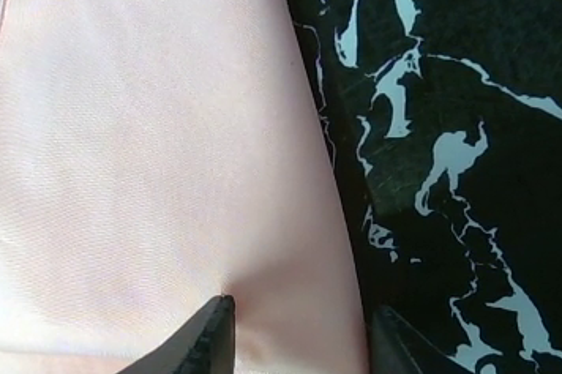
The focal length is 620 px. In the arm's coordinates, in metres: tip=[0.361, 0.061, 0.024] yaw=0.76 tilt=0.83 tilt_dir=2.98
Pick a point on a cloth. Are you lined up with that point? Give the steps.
Cloth: pixel (63, 136)
Spot straight below the gripper: (300, 316)
Error right in the picture ~ -0.083 m
Error up in the picture ~ 0.040 m
Picture right, in the arm's axes = (cos(yaw), sin(yaw)) = (cos(0.76), sin(0.76)) = (0.725, 0.689)
Picture up, in the arm's axes = (-sin(yaw), cos(yaw)) = (-0.689, 0.725)
Move = error right * picture right + error up * picture up = -0.083 * (0.725, 0.689) + 0.040 * (-0.689, 0.725) = (-0.088, -0.028) m
Goal = tip + move = (0.361, 0.061) + (-0.088, -0.028) = (0.273, 0.033) m
Distance to move = sqrt((-0.088)**2 + (-0.028)**2) = 0.092 m
Lined up (within 0.02 m)? 0.092 >= 0.02, so no
